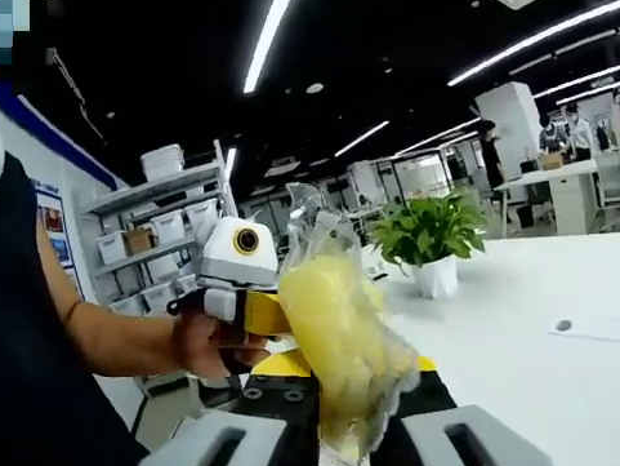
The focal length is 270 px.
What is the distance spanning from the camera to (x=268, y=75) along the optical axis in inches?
110.38

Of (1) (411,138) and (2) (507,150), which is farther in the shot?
(1) (411,138)

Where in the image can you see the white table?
[600, 413]

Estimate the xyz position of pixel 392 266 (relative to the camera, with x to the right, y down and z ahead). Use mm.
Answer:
(410, 170, 1309)

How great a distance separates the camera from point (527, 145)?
3592mm

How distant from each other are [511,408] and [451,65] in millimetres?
4415

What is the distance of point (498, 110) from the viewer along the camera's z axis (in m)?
3.910

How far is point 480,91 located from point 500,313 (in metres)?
5.543

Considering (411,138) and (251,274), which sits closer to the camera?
(251,274)

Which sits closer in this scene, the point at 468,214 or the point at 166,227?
the point at 468,214

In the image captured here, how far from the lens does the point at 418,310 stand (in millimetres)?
757

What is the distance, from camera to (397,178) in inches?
209.53

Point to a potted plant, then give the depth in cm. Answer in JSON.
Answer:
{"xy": [432, 240], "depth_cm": 68.1}

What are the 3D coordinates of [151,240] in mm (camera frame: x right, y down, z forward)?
(-1375, 71, 2058)

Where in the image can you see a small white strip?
(607, 329)

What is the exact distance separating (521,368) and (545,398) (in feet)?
0.322

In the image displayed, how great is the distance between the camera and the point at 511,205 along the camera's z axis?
3.595 meters

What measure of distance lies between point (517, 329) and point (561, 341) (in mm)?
123

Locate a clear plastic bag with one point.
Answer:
(331, 349)

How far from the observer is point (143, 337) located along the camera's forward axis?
10.58 inches

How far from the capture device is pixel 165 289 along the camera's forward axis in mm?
2111
